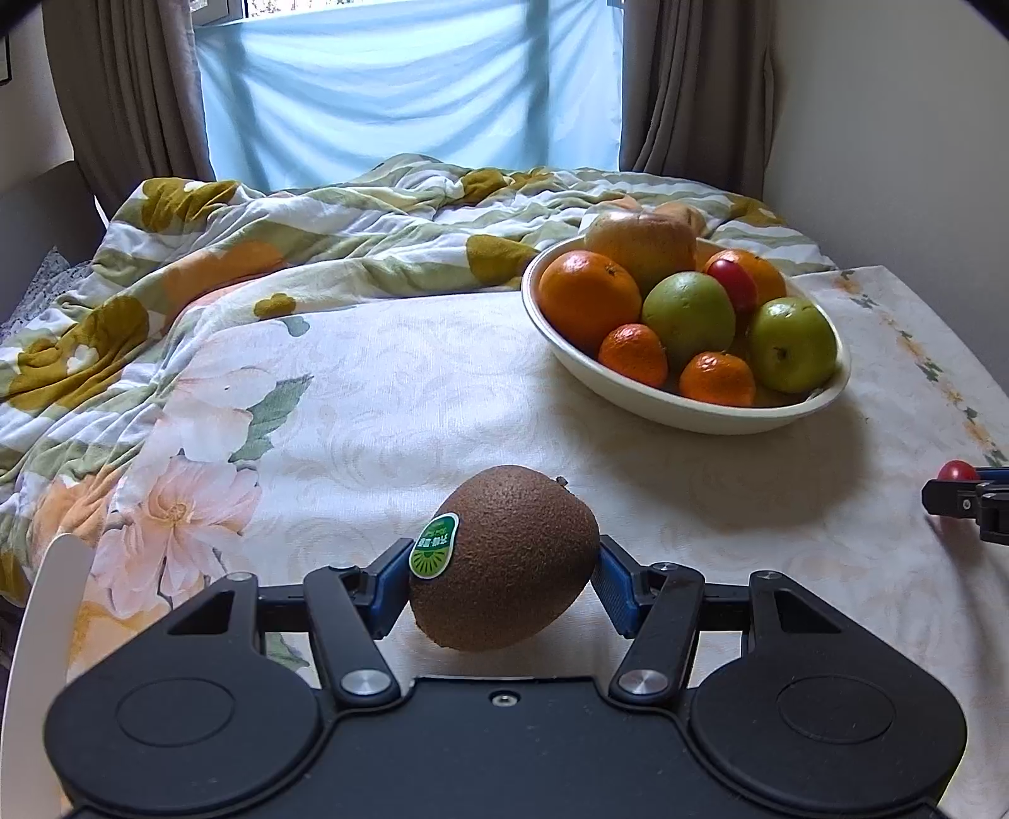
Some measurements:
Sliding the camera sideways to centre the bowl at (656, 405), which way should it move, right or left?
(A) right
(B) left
A
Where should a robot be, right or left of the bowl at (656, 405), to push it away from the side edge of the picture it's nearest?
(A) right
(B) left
A
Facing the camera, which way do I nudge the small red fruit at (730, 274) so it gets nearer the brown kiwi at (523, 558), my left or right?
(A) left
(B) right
B
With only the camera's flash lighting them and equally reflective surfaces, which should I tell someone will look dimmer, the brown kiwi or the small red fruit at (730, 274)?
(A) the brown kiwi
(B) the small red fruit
B
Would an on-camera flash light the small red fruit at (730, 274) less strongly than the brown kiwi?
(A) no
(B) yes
B
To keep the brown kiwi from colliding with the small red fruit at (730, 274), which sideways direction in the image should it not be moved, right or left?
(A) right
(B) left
A
